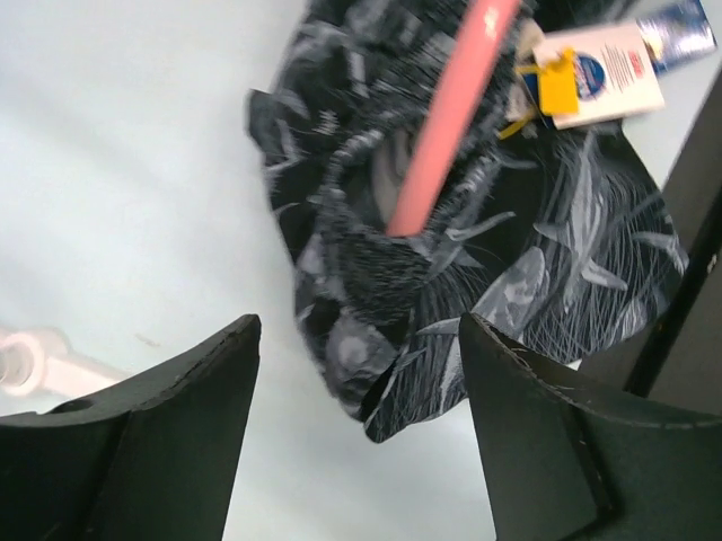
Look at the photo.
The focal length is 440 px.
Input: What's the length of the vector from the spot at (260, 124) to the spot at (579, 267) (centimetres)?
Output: 21 centimetres
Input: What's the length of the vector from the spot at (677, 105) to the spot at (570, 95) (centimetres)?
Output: 8 centimetres
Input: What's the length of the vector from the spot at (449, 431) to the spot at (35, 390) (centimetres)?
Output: 35 centimetres
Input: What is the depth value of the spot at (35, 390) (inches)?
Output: 15 inches
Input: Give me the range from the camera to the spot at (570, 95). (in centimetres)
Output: 24 centimetres
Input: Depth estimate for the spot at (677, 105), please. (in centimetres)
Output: 27 centimetres
